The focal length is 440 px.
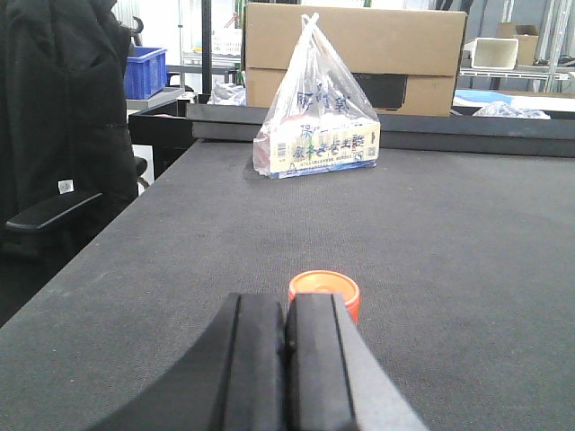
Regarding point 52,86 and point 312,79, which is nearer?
point 312,79

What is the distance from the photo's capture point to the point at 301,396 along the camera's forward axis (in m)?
0.075

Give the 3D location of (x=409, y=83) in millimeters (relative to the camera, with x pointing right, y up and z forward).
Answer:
(284, 241, 956)

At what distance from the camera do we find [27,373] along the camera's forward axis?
1.017ft

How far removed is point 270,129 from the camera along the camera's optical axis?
2.366 ft

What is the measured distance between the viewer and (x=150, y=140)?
4.372 ft

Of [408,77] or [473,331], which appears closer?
[473,331]

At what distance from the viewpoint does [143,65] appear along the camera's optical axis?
1.471 meters

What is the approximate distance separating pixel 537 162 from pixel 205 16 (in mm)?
1388

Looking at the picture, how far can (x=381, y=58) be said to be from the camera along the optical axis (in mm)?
931

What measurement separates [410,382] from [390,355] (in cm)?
2.9

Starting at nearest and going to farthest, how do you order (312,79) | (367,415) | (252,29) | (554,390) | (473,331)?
(367,415) < (554,390) < (473,331) < (312,79) < (252,29)

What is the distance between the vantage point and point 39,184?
983 mm

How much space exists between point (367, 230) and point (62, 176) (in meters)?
0.733

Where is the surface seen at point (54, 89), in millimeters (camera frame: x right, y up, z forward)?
(-478, 229, 958)

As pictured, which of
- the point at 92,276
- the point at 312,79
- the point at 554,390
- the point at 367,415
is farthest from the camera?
the point at 312,79

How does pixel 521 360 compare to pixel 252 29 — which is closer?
pixel 521 360

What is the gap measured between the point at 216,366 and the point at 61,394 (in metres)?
0.267

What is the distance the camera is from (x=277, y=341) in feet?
0.293

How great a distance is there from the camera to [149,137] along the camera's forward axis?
132.7 cm

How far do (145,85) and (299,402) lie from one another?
1.552m

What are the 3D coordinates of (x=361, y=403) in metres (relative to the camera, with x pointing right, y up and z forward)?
(0.014, -0.034, 0.072)

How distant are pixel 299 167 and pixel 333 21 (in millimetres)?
350
